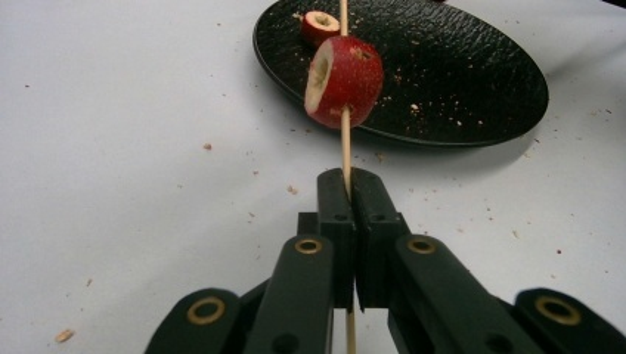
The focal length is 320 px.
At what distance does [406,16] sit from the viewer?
285mm

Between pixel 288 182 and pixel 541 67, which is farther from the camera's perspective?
pixel 541 67

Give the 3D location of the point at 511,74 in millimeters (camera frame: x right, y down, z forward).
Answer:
(146, -76, 235)

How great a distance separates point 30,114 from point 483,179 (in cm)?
26.0

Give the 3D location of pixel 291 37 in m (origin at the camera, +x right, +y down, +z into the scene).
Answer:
(-0.016, -0.103, 0.234)

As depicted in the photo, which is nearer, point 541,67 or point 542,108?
point 542,108

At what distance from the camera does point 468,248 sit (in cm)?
15.4

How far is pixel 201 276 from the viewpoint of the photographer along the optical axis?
13.1 cm

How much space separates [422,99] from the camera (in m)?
0.213

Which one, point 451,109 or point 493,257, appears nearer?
point 493,257

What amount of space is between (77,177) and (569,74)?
1.229 feet

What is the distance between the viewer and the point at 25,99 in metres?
0.185

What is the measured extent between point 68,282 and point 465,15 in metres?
0.336

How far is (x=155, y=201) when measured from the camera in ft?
0.497

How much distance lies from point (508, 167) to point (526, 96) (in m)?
0.057

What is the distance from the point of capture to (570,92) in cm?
26.1

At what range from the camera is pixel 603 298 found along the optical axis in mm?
144
